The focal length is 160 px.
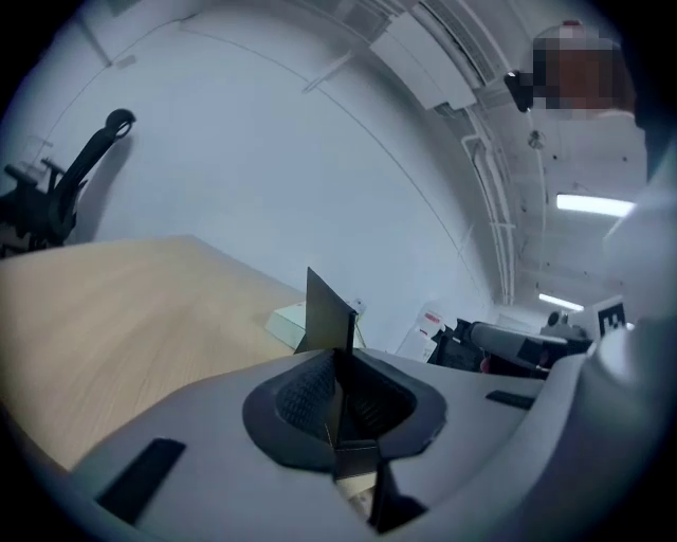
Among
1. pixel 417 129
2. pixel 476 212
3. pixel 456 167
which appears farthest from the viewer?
pixel 476 212

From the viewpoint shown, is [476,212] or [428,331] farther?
[476,212]

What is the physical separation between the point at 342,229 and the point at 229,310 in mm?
913

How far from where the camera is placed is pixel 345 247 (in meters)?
1.155

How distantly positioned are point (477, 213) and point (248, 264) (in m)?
3.046

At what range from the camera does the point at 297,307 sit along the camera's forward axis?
1.644ft

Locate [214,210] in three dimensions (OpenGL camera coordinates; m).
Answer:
(-0.726, 0.344, -0.752)

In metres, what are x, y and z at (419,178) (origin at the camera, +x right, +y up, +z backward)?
(0.776, 0.896, -1.351)

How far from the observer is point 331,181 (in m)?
1.015

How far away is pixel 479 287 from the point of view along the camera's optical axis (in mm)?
2482

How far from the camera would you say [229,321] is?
30.9 centimetres

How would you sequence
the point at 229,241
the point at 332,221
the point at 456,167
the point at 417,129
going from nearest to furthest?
1. the point at 229,241
2. the point at 332,221
3. the point at 417,129
4. the point at 456,167

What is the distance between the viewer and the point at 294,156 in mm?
878

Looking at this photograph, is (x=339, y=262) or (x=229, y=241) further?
(x=339, y=262)

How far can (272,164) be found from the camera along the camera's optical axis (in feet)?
2.741

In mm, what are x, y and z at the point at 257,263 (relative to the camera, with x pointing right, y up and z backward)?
(-507, 41, -920)

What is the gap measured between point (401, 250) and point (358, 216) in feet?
1.778

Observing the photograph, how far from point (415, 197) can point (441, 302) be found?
1225 mm

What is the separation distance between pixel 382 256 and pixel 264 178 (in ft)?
3.416

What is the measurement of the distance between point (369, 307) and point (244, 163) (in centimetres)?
140.4

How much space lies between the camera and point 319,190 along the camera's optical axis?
995 mm

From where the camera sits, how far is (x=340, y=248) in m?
1.138

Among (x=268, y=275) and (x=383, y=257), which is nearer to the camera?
(x=268, y=275)
